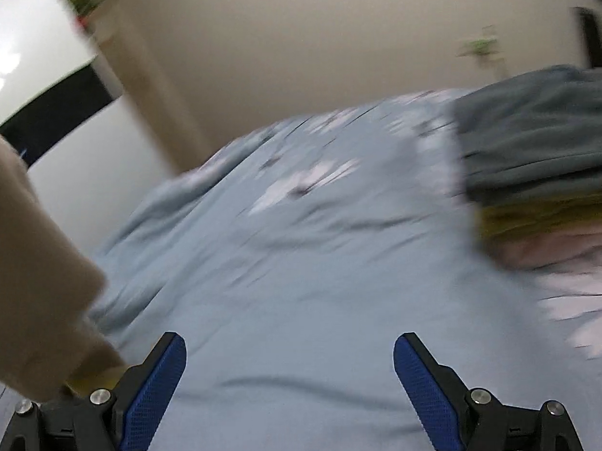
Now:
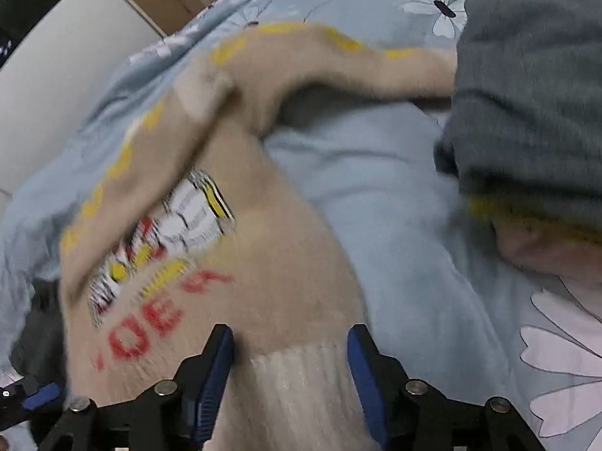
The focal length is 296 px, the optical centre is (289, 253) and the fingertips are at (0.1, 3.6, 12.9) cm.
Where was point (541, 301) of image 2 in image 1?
[545, 281]
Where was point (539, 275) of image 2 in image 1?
[538, 268]
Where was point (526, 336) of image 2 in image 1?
[543, 305]
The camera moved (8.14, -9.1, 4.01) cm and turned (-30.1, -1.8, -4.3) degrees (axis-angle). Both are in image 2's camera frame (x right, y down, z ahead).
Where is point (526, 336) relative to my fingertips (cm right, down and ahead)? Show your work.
In image 1: (543, 305)
Lens distortion: large, but it mostly cancels out here
Corrected for the turn = (543, 305) rotated by (30.1, 1.8, 4.3) degrees = (569, 165)
Disparity in y = 165 − 336 = -171 px
Pixels from centre = 165 − 253 = -88 px
Depth = (focal length × move down − pixels from centre × move ahead) ÷ disparity = (296 × (-9.1) − (-88) × 4.01) ÷ (-171) = (-2693.6 − (-352.88)) ÷ (-171) = -2340.72 ÷ (-171) = 13.7 cm
Right of the camera ≈ 15.0 cm
Down from the camera ≈ 5.2 cm
Offset = (right, down, depth) − fingertips = (15.0, 5.2, 13.7) − (0.1, 3.6, 12.9) = (14.9, 1.6, 0.8) cm
If I closed now, would that point be between the fingertips? no
